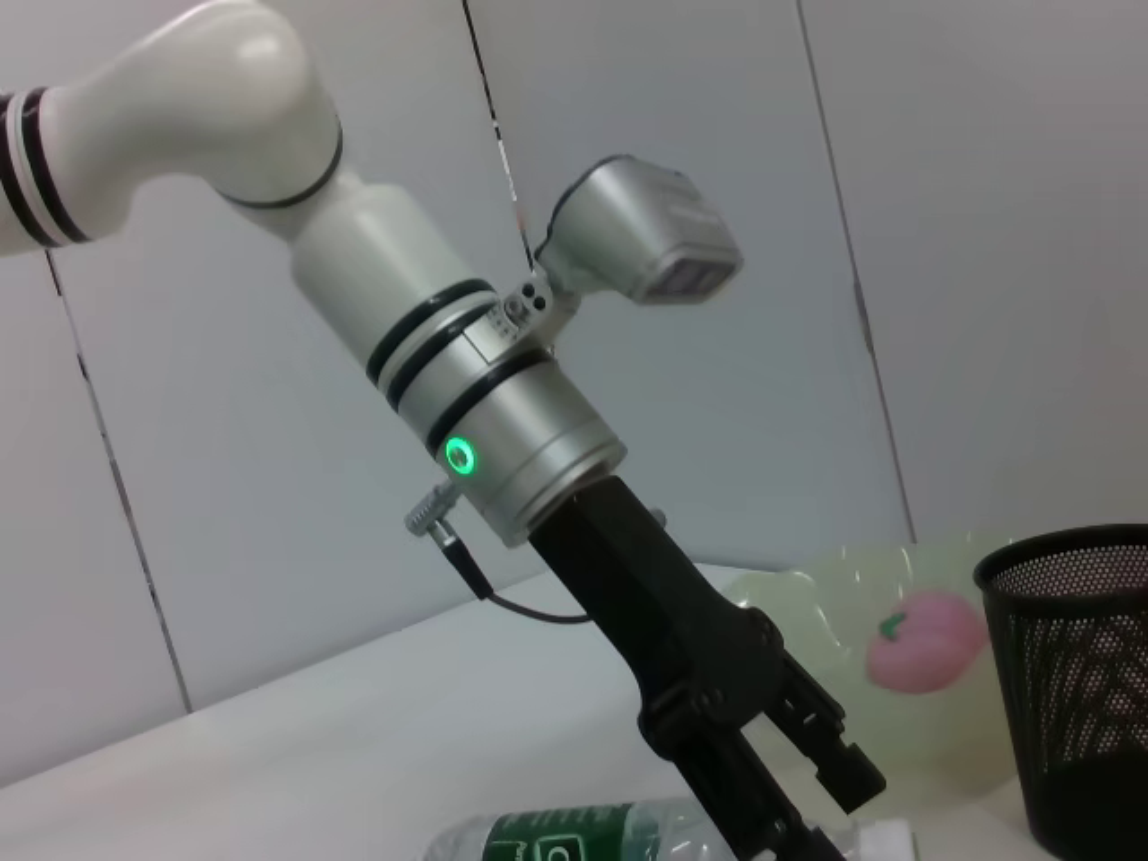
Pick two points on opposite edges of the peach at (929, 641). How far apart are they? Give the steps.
Physical span ≈ 6.0 cm
Edge pixels: (883, 688), (968, 603)
Span in the image = √((968 − 883)² + (688 − 603)²) = 120 px
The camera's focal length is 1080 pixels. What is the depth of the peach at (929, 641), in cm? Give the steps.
Distance from the camera = focal length × physical span / span in the image = 1080 × 6.0 / 120 = 54.0 cm
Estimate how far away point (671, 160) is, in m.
0.819
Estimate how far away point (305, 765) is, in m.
0.702
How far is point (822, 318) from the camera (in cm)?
74.0
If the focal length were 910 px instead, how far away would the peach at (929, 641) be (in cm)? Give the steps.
Distance from the camera = focal length × physical span / span in the image = 910 × 6.0 / 120 = 45.5 cm
